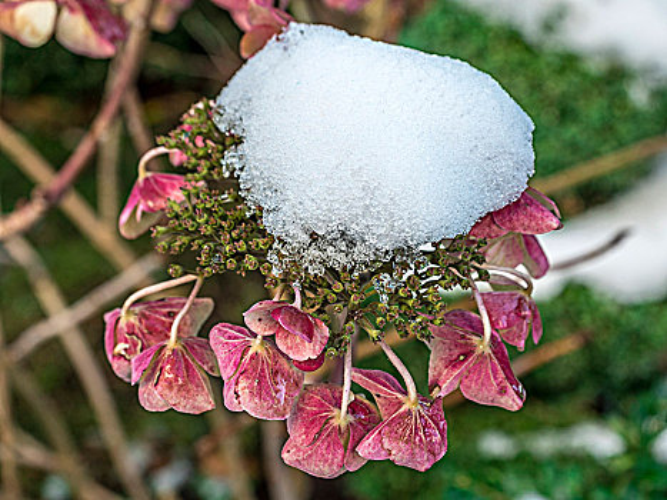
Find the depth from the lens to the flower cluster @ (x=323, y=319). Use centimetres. ~26 centimetres
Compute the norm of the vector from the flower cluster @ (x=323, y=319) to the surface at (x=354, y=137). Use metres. ~0.05 metres
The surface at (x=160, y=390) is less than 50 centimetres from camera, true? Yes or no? yes
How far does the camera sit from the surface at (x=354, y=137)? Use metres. ~0.26 metres
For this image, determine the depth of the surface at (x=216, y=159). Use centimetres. ~28 centimetres
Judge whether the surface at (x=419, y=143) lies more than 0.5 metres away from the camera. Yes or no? no
